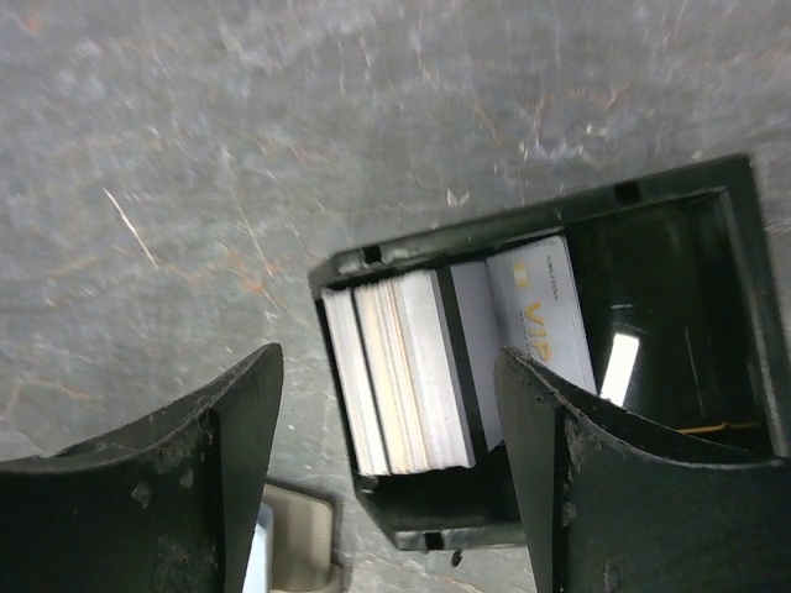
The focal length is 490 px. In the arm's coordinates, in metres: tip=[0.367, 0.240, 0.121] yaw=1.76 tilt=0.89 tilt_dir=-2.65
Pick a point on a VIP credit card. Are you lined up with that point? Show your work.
VIP credit card: pixel (532, 277)
Spot straight below the gripper: (428, 335)
Offset right in the picture ≈ 0.039 m
Offset up in the picture ≈ 0.023 m
Picture right, in the arm's axes = (cos(yaw), sin(yaw)) = (cos(1.76), sin(1.76)) = (-0.188, 0.982)
Picture up, in the arm's axes = (-sin(yaw), cos(yaw)) = (-0.982, -0.188)
Move = offset right × picture right + offset up × picture up = 0.039 × (-0.188, 0.982) + 0.023 × (-0.982, -0.188) = (-0.030, 0.034) m
Goal = tip + move = (0.367, 0.240) + (-0.030, 0.034) = (0.337, 0.274) m
Length of the move = √((-0.030)² + 0.034²) = 0.045 m
Lined up (within 0.02 m)? 0.045 ≥ 0.02, so no
